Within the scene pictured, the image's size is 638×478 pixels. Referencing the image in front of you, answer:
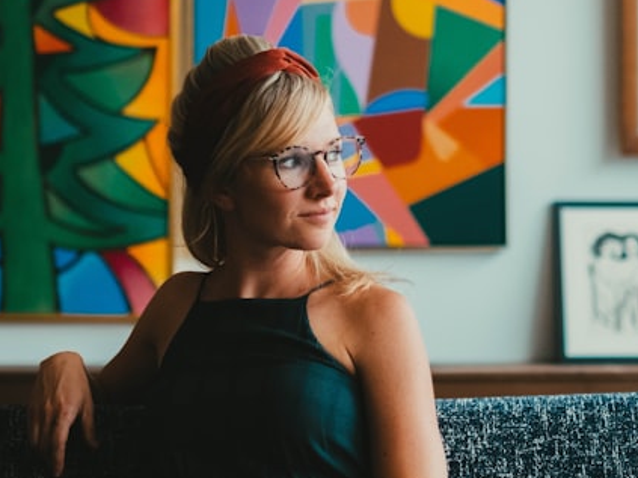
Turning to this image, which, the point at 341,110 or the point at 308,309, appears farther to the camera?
the point at 341,110

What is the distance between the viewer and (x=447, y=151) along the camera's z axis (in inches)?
120

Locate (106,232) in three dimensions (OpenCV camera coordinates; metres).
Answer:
(-0.54, -0.02, 3.06)

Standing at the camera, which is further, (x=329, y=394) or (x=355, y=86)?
(x=355, y=86)

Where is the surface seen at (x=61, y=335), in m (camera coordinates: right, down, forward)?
(-0.66, 0.25, 3.12)

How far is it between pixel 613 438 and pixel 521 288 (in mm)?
1337

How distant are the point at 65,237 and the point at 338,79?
80 centimetres

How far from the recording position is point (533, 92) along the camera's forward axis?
10.0 ft

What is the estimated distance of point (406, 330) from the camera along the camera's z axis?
1.66m

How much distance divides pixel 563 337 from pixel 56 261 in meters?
1.30

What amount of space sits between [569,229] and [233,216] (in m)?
1.54

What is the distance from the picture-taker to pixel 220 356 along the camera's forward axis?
1.69m

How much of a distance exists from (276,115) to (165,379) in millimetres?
411

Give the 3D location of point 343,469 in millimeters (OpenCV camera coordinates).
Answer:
(33, 307, 1634)

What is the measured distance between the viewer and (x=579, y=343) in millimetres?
3065

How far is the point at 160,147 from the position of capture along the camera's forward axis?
3057 millimetres

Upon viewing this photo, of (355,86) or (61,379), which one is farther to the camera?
(355,86)

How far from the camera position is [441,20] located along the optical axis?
301 centimetres

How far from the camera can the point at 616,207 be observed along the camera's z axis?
308 cm

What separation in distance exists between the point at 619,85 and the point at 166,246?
1234 mm

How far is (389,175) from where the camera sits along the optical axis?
3056 millimetres
